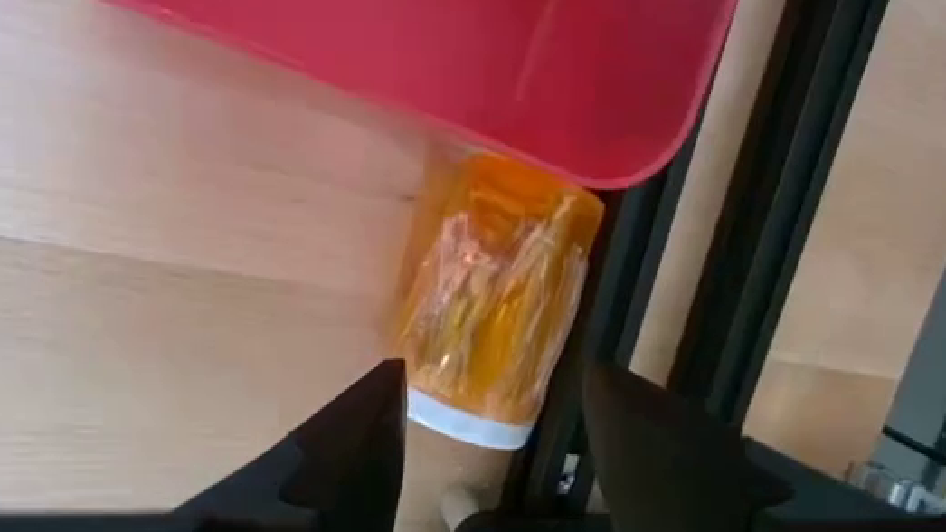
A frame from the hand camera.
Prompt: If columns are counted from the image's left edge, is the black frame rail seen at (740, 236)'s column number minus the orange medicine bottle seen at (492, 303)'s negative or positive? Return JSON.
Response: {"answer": "positive"}

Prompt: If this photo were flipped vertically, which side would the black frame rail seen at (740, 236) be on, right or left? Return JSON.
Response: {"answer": "right"}

